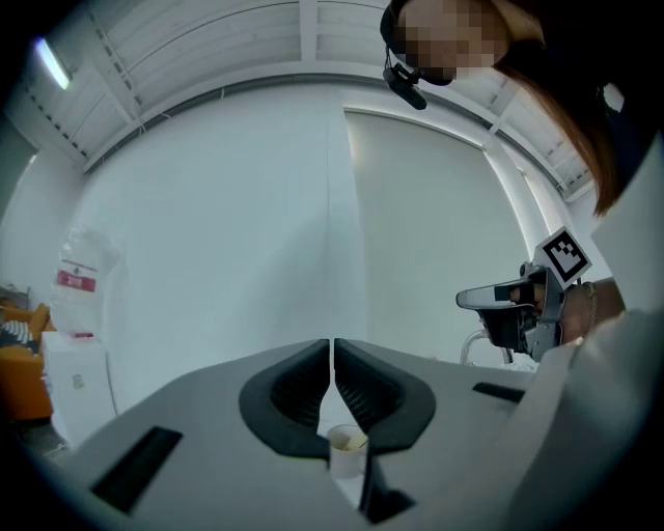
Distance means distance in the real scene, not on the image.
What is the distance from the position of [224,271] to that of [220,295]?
75mm

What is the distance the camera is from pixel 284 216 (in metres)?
0.499

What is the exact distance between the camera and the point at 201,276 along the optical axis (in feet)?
1.389

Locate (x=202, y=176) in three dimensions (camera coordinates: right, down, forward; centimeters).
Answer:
(-58.4, -39.6, 53.8)

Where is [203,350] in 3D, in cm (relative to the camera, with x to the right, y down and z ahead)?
(-38.5, 26.2, 36.0)

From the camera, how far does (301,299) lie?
424 mm

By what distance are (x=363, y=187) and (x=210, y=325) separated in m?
0.860

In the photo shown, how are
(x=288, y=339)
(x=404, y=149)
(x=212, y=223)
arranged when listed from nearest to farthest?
(x=288, y=339) → (x=212, y=223) → (x=404, y=149)

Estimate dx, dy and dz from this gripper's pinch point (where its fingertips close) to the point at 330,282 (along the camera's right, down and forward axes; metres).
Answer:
(-0.011, 0.000, 0.330)

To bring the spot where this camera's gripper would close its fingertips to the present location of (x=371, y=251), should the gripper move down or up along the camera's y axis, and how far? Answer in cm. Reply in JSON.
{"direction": "up", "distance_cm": 10.5}

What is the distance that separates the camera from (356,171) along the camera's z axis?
77.3 centimetres

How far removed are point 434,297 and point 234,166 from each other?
1048 mm

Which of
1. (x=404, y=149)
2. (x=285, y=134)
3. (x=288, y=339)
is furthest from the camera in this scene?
(x=404, y=149)

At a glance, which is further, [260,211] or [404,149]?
[404,149]

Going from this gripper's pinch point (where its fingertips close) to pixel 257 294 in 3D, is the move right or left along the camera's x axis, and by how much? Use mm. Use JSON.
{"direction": "left", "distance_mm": 220}

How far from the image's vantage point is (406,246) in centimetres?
66.5

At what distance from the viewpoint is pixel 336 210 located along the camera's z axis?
517mm

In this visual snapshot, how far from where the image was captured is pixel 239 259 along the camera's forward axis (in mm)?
448

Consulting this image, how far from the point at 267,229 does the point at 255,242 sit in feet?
0.179

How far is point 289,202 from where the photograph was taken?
20.30 inches

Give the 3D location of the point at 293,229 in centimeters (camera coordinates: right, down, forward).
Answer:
(-12.2, -10.9, 48.6)

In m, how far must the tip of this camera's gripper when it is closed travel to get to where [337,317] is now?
0.316

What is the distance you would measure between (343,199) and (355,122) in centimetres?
94.0

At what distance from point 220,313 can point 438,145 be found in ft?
5.786

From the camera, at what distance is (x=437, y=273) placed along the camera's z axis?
2.104 feet

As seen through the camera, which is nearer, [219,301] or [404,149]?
[219,301]
